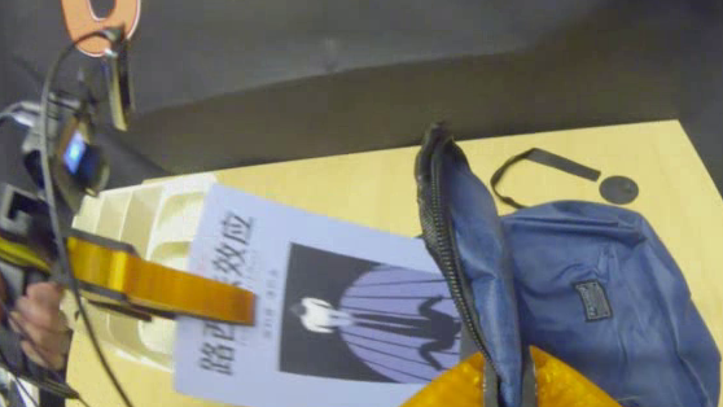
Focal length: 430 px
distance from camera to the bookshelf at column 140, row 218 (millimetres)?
563 millimeters
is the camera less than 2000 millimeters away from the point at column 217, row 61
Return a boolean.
true
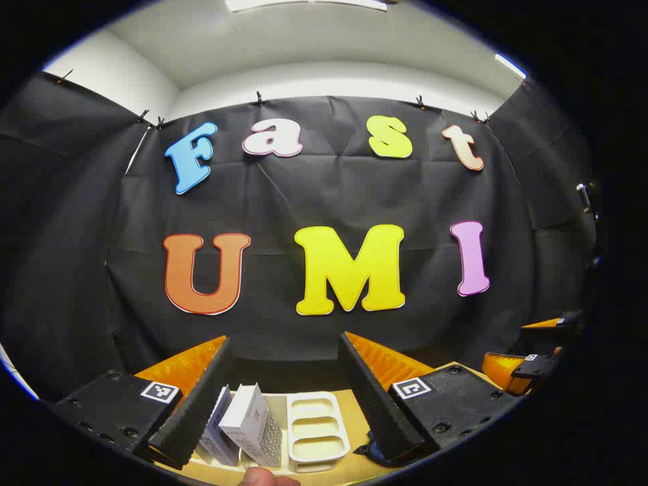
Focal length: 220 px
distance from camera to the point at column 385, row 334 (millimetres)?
590 millimeters
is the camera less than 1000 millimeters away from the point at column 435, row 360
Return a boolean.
true
